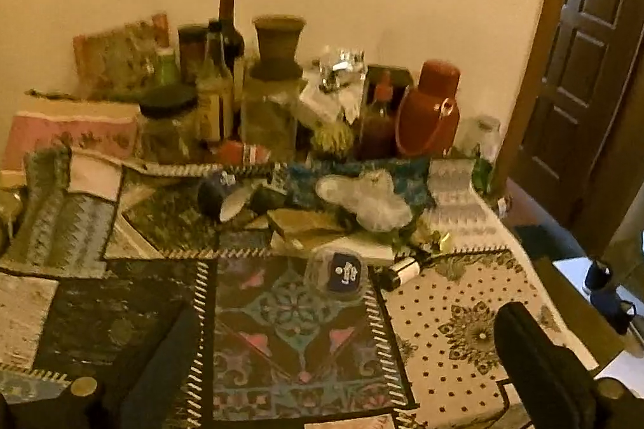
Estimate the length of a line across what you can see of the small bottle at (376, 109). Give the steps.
True span ~ 12.8 cm
Edges: (375, 158), (378, 82)
Span in the image = sqrt((378 - 375)**2 + (158 - 82)**2) = 76 px
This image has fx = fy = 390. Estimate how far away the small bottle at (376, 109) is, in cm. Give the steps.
Depth = focal length * true span / span in the image = 390 * 12.8 / 76 = 65.7 cm
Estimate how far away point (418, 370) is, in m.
0.378
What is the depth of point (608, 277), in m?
1.390
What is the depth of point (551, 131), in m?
1.733
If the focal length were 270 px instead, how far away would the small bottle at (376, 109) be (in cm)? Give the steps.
Depth = focal length * true span / span in the image = 270 * 12.8 / 76 = 45.5 cm
